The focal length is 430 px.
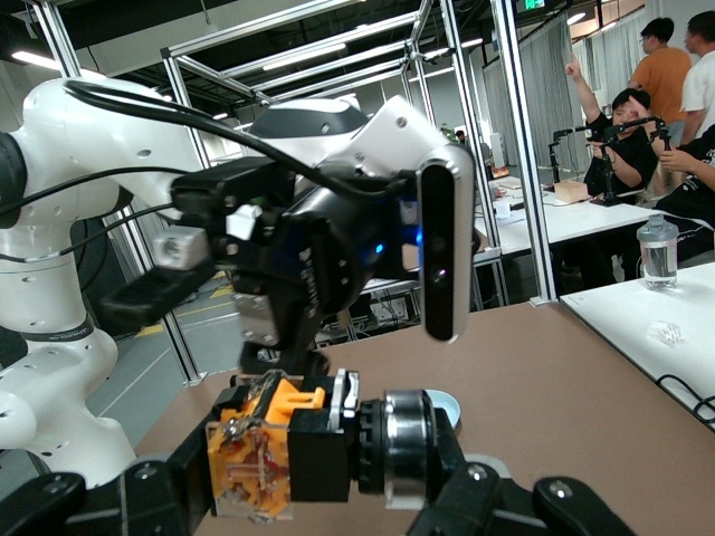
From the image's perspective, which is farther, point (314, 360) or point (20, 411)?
point (20, 411)

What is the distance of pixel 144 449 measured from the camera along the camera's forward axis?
1.061 meters

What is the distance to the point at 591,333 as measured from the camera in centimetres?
109.3

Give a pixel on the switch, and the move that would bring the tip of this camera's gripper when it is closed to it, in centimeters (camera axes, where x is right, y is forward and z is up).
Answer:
[318, 448], offset (-0.1, -4.5, 1.1)

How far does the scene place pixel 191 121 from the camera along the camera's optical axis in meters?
0.246

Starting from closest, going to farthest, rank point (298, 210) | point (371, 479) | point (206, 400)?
point (371, 479)
point (298, 210)
point (206, 400)

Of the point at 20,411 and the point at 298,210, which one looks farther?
the point at 20,411

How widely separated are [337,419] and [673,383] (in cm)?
96.4

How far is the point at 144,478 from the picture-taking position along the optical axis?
0.354 ft

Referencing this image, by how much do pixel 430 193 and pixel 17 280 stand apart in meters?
0.534

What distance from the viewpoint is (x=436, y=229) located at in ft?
0.734

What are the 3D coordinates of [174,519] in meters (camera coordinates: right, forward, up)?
(-0.038, 0.087, -0.051)

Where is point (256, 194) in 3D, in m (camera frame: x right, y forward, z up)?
(-0.057, 0.237, 0.041)

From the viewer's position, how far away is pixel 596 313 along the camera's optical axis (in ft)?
3.916

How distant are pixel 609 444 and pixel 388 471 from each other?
774 millimetres

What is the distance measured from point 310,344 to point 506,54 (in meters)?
1.213

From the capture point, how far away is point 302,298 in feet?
0.850

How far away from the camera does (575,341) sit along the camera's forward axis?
3.533 feet
